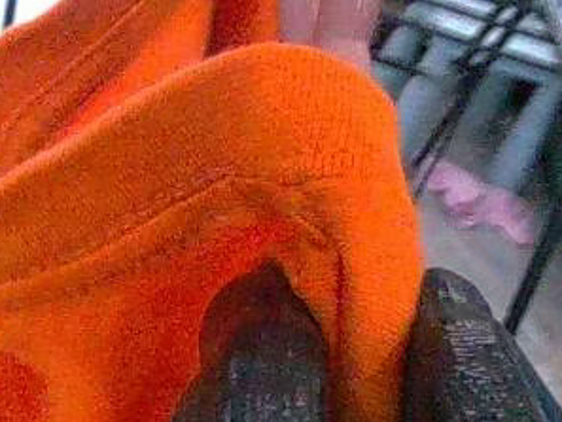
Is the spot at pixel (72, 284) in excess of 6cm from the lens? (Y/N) Y.
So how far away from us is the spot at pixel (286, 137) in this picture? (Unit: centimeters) 7.5cm.
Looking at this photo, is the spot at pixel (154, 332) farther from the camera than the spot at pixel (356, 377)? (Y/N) Y.
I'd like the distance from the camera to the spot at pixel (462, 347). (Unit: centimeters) 6.8cm.
